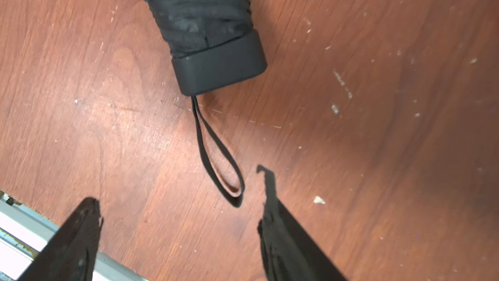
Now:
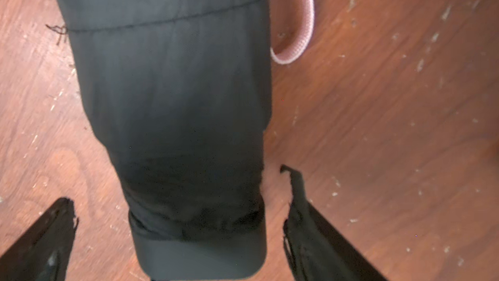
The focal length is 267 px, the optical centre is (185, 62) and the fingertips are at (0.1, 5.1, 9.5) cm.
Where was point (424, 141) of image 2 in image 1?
out of view
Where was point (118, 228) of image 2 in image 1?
[164, 101]
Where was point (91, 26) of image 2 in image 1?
out of view
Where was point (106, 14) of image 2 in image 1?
out of view
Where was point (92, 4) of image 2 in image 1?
out of view
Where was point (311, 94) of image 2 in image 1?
out of view
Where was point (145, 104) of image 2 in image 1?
out of view
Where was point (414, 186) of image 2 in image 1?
[359, 10]
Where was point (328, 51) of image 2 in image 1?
out of view
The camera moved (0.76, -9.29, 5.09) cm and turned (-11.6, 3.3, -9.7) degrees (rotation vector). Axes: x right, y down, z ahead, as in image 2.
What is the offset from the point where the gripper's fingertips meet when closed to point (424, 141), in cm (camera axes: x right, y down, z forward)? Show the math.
Match in image 1: out of view, so can't triangulate
Estimated depth: about 10.6 cm
Right of the camera: about 9.5 cm
Down from the camera: about 2.9 cm
From the fingertips = (right, down, depth) - fingertips = (9.5, 2.9, 10.6) - (0.1, 5.1, 9.5) = (9.4, -2.2, 1.1) cm
Between the fingers? no
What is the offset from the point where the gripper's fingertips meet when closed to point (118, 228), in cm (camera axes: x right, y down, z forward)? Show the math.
Match in image 1: (164, 101)
Lens distortion: small
Corrected for the turn = (164, 101) rotated by (11.6, -3.3, 9.7) degrees = (147, 42)
Shift in y = 42 - 228 = -186 px
Pixels from centre = 42 - 62 = -20 px
Depth = (focal length * move down - pixels from centre * move ahead) / shift = (267 * (-9.29) - (-20) * 5.09) / (-186) = (-2480.43 - (-101.8)) / (-186) = -2378.63 / (-186) = 12.8 cm
Right of the camera: about -3.2 cm
Down from the camera: about 7.4 cm
From the fingertips = (right, down, depth) - fingertips = (-3.2, 7.4, 12.8) - (0.1, 5.1, 9.5) = (-3.3, 2.3, 3.3) cm
Between the fingers? no
